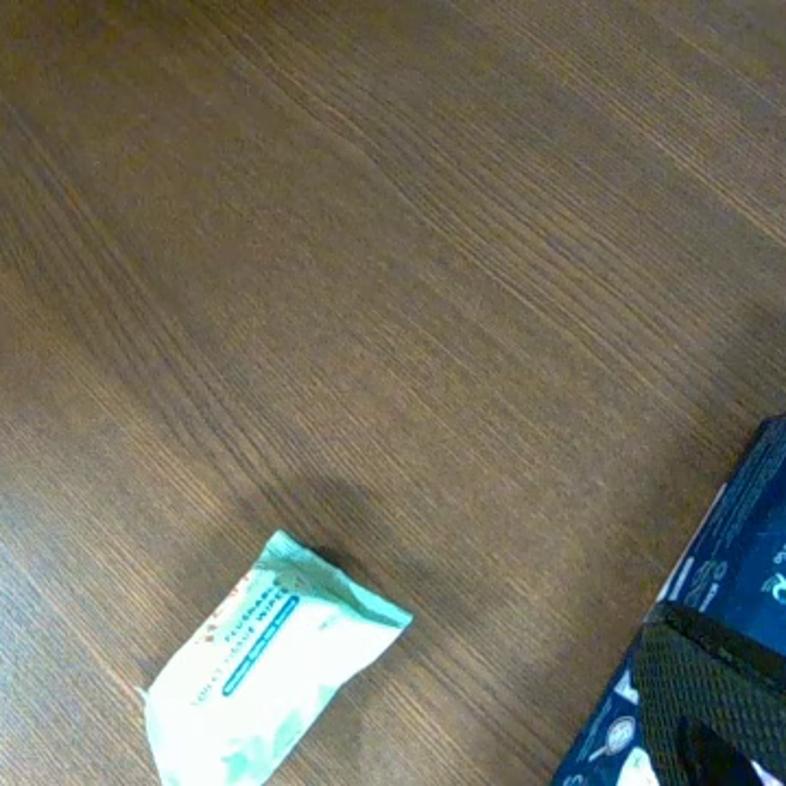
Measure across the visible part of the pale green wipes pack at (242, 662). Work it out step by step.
Actual span ≈ 6.2 cm
Opposite edges: (200, 627), (312, 721)
Span in the image = sqrt((312 - 200)^2 + (721 - 627)^2) = 146 px
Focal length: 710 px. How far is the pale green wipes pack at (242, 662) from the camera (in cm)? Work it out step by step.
Distance from the camera = focal length * actual span / span in the image = 710 * 6.2 / 146 = 30.2 cm
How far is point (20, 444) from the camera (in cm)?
36.7
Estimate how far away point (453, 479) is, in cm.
33.9
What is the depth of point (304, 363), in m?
0.359
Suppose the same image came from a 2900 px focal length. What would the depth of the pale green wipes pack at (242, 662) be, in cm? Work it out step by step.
Distance from the camera = focal length * actual span / span in the image = 2900 * 6.2 / 146 = 123.2 cm
